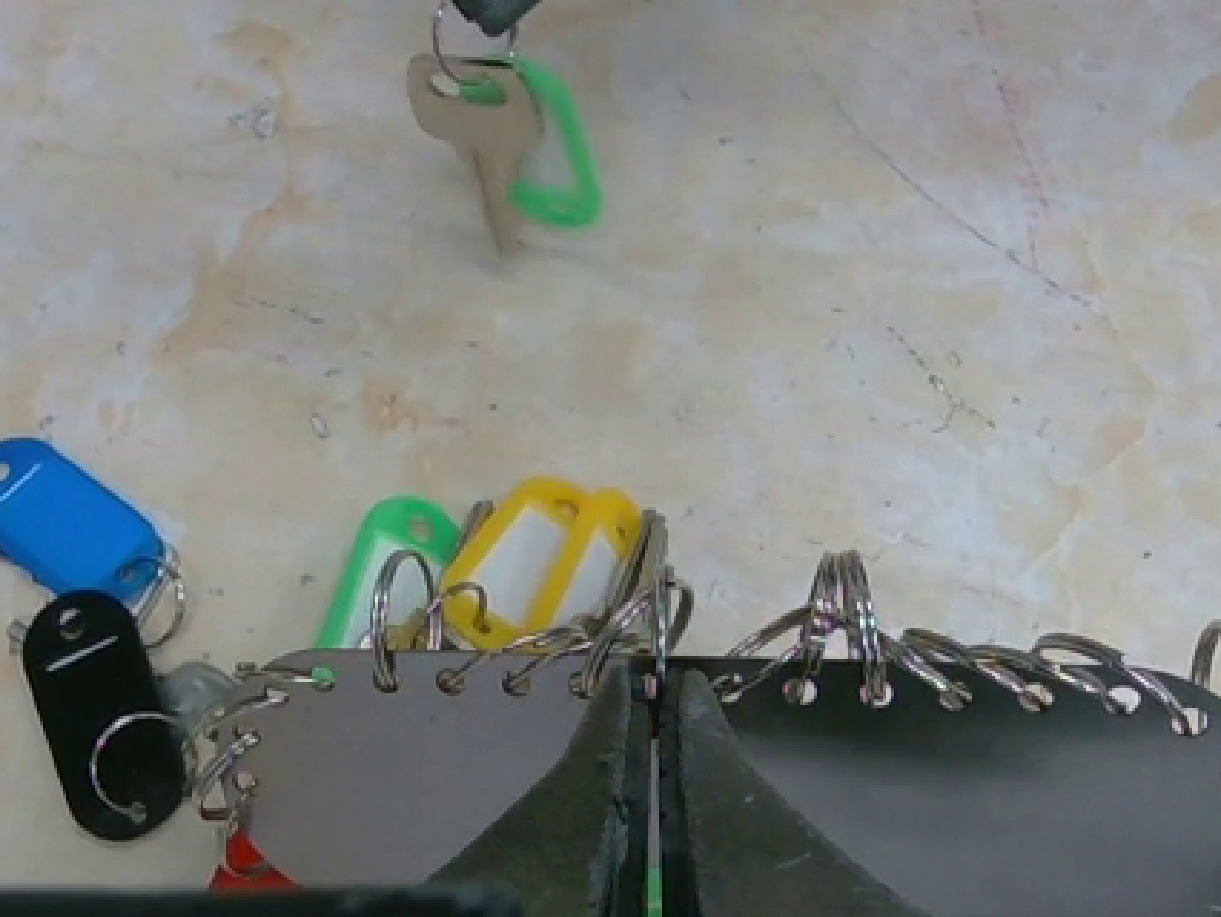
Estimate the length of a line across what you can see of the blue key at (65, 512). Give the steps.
Real size: about 2.2 cm
Opposite edges: (24, 568), (91, 478)
Apparent size = sqrt((91 - 24)^2 + (568 - 478)^2) = 112 px
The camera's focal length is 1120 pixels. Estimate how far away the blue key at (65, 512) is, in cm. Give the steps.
Depth = focal length * real size / apparent size = 1120 * 2.2 / 112 = 22.0 cm
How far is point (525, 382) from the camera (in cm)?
24.1
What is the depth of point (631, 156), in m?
0.266
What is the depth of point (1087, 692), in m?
0.149
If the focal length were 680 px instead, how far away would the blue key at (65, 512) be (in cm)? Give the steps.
Depth = focal length * real size / apparent size = 680 * 2.2 / 112 = 13.4 cm
